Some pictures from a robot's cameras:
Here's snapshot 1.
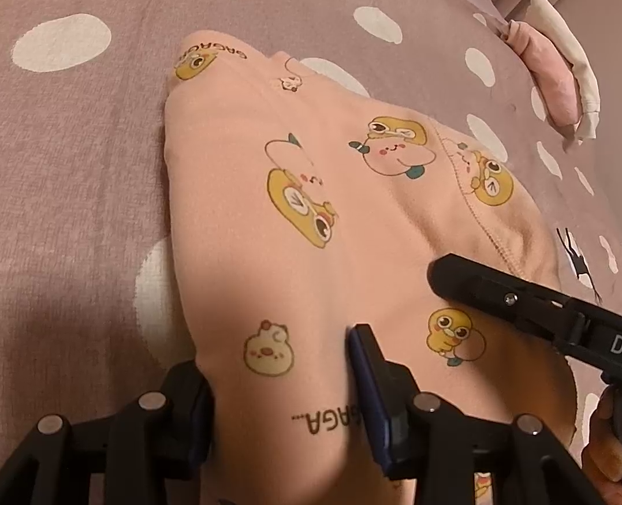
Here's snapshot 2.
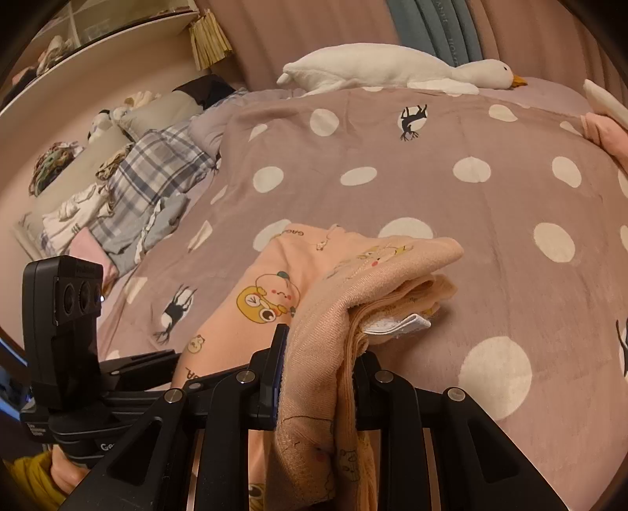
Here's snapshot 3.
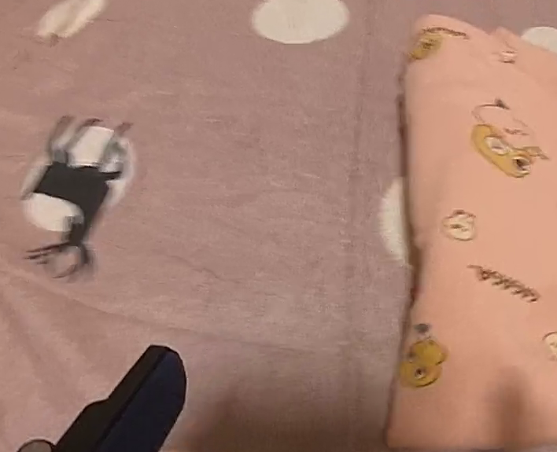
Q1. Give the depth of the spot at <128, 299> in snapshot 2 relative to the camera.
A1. 405 millimetres.

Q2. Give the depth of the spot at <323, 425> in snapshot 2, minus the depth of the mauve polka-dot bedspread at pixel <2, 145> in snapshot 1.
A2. -36 millimetres.

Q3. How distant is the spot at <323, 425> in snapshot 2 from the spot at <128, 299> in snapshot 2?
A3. 520 millimetres.

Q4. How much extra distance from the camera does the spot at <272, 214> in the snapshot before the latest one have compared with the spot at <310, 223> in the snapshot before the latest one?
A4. 62 millimetres.

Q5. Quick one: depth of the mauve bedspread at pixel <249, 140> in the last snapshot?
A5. 265 millimetres.

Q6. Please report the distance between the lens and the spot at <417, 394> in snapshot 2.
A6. 72 millimetres.

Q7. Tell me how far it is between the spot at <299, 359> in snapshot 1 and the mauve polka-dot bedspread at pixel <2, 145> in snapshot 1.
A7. 157 millimetres.

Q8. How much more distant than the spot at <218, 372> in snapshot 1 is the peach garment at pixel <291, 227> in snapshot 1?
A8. 23 millimetres.

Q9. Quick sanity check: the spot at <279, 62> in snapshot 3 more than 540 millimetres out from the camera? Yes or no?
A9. No.

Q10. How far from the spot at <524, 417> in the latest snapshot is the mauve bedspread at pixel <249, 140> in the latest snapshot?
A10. 196 millimetres.

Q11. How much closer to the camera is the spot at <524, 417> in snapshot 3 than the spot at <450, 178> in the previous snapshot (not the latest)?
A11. 157 millimetres.

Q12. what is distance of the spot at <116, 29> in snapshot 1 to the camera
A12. 175 millimetres.

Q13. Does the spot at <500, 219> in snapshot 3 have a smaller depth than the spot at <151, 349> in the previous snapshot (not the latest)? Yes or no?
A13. Yes.

